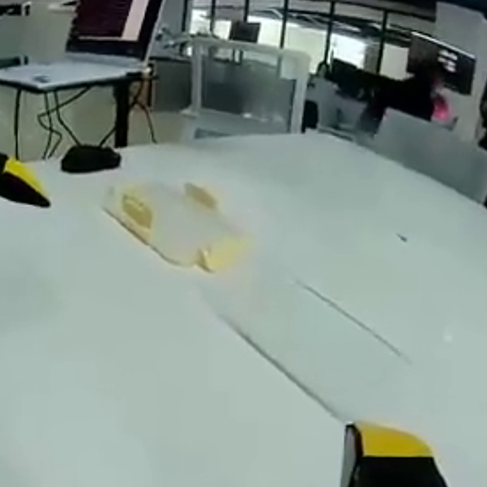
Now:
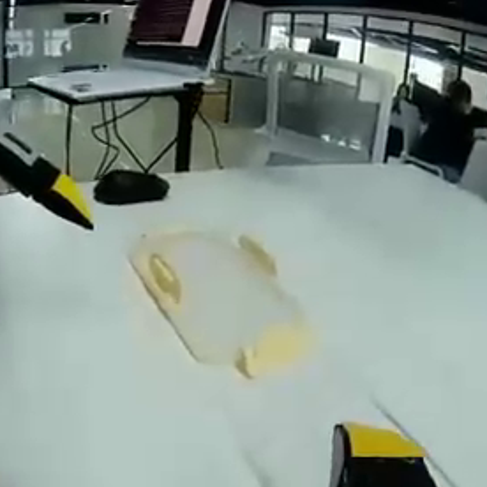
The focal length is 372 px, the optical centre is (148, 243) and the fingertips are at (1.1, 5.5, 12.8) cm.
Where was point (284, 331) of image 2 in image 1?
[231, 244]
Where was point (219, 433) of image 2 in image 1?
[197, 302]
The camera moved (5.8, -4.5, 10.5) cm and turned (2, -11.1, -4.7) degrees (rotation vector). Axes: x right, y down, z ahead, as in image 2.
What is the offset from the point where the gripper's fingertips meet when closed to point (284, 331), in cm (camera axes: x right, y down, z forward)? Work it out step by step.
In image 1: (231, 244)
Lens distortion: too large to triangulate
Estimated depth ≈ 27.5 cm
Right of the camera ≈ 10.8 cm
Down from the camera ≈ 7.0 cm
Offset = (right, down, depth) − fingertips = (10.8, 7.0, 27.5) − (1.1, 5.5, 12.8) = (9.7, 1.5, 14.7) cm
Is that point where the fingertips would close? no
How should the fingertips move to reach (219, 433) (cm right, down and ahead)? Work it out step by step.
In image 1: (197, 302)
Lens distortion: too large to triangulate
Estimated depth ≈ 20.1 cm
Right of the camera ≈ 4.3 cm
Down from the camera ≈ 11.5 cm
Offset = (right, down, depth) − fingertips = (4.3, 11.5, 20.1) − (1.1, 5.5, 12.8) = (3.2, 6.0, 7.3) cm
Is that point where the fingertips would close? no
